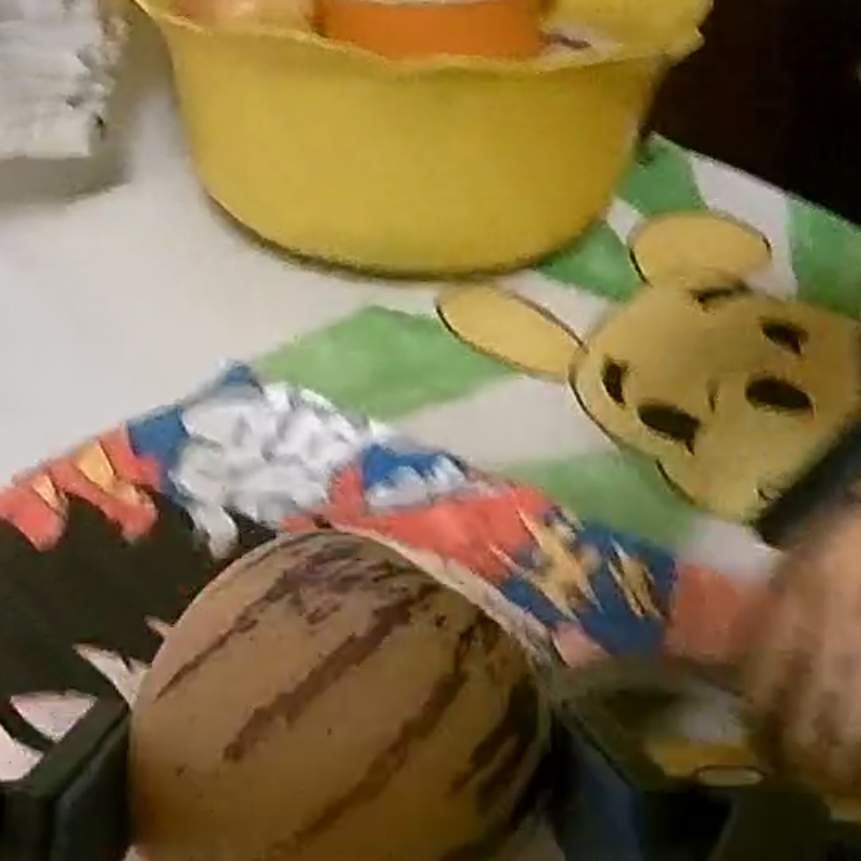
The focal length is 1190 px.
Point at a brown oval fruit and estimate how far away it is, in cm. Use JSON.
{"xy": [335, 748], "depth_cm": 13.5}
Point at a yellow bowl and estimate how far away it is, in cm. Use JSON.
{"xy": [372, 164], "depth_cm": 38.3}
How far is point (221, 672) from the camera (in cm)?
14.2
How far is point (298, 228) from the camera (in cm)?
41.6
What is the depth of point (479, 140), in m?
0.373
